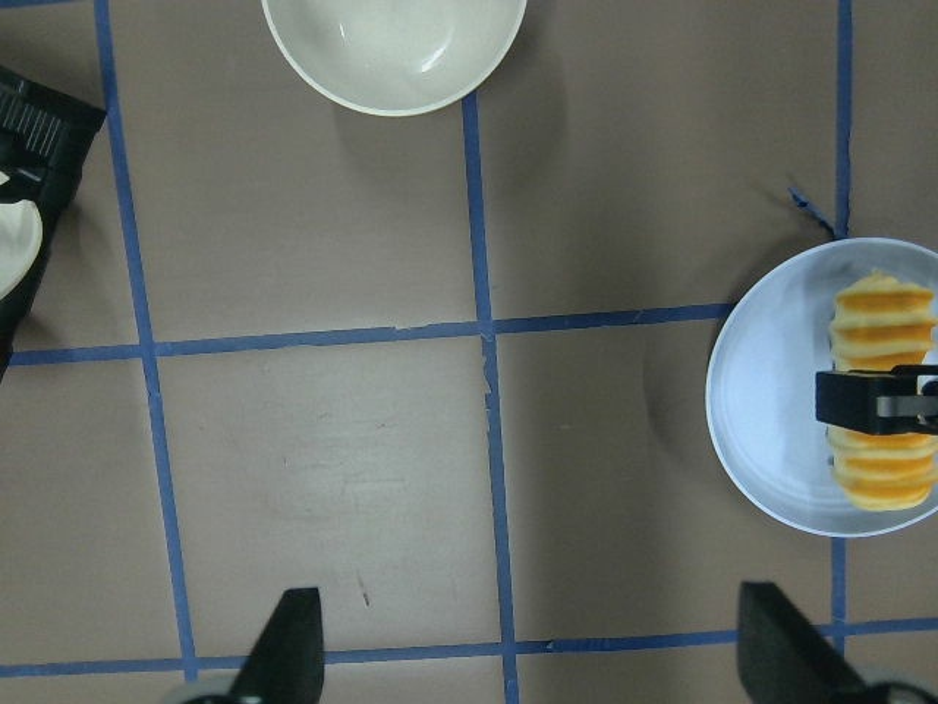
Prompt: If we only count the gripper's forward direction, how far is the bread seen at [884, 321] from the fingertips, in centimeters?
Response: 26.9 cm

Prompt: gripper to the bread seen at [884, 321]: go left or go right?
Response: right

